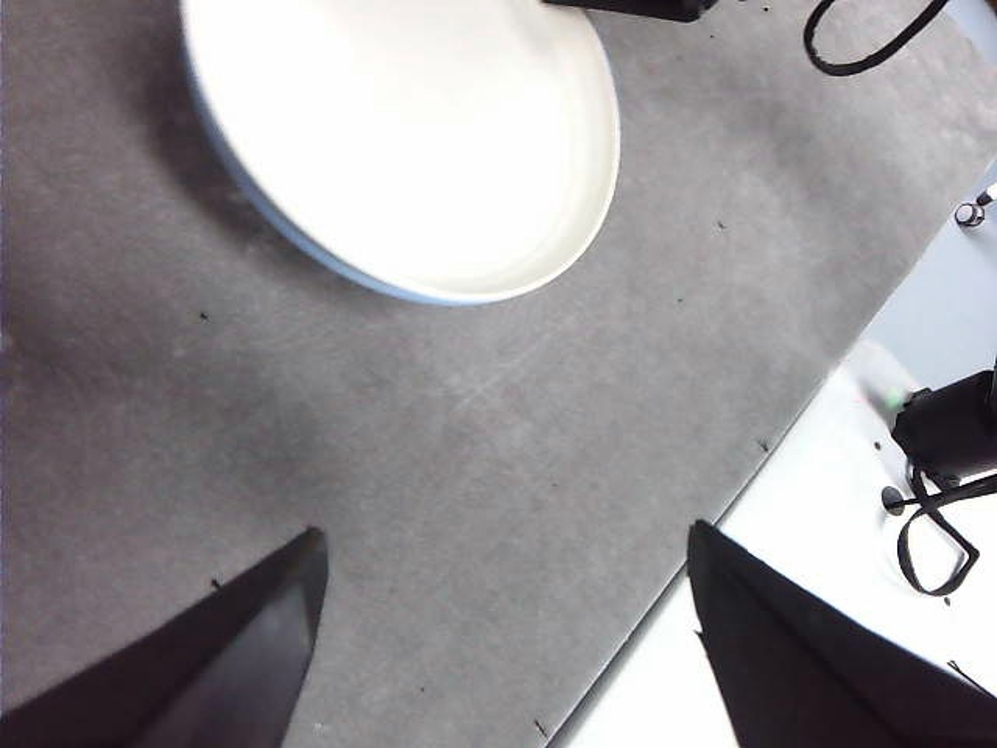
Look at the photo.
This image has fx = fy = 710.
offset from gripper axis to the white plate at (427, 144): Left by 4.2cm and up by 5.5cm.
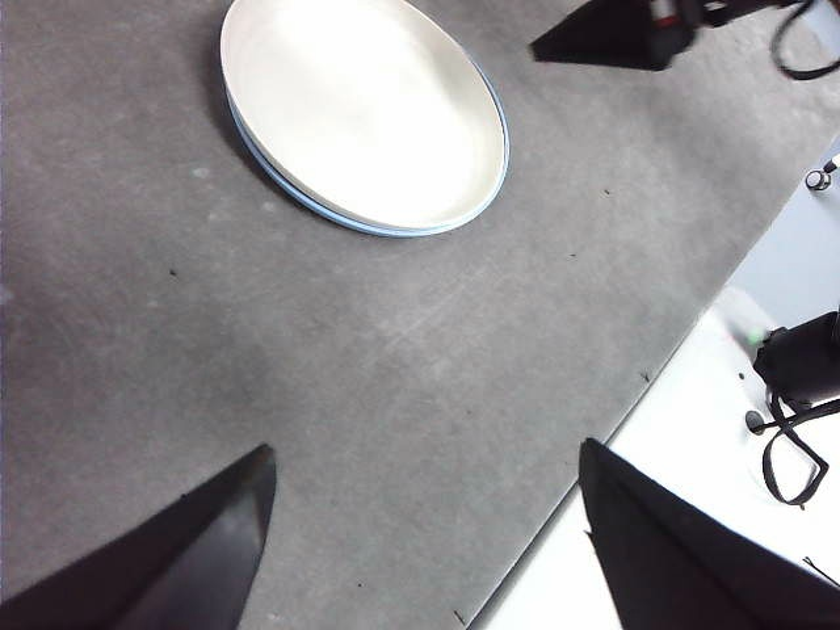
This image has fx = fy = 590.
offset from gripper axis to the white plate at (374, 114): Left by 4.1cm and up by 5.6cm.
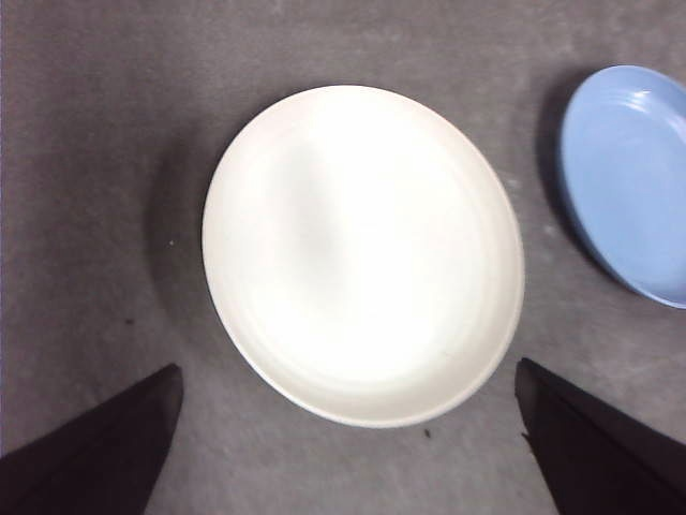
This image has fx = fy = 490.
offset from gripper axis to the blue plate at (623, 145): Right by 22.6cm and up by 1.6cm.
